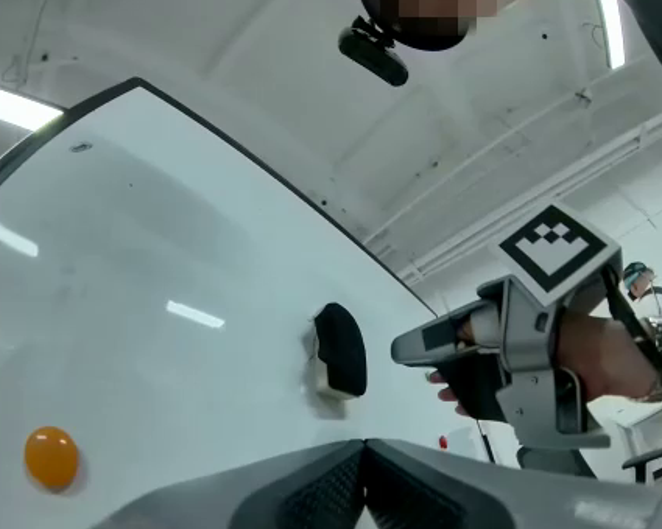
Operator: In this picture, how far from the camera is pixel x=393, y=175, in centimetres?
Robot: ~238.8 cm
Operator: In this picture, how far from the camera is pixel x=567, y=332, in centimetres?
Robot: ~10.8 cm
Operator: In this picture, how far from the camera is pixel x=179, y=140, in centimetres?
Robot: ~31.6 cm
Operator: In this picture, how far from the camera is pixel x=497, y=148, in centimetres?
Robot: ~189.6 cm
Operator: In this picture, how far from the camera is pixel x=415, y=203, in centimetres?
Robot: ~248.4 cm
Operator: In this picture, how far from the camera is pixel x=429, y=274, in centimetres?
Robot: ~282.7 cm
